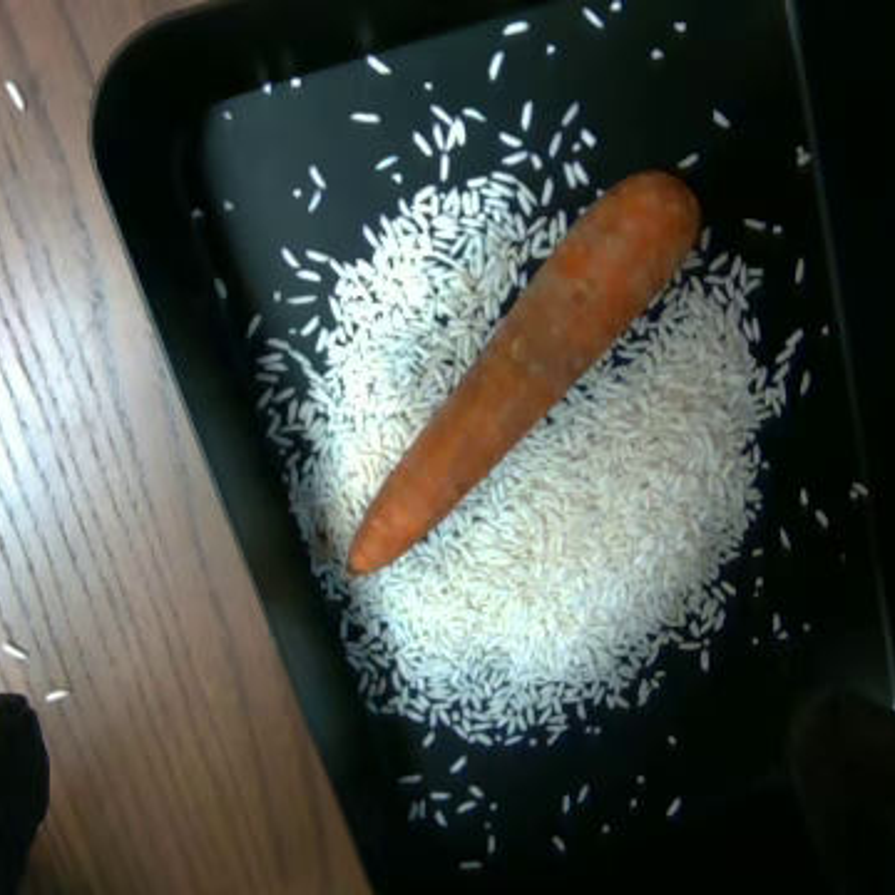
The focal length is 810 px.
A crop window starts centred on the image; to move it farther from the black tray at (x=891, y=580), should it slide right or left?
Left
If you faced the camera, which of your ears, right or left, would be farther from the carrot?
Right
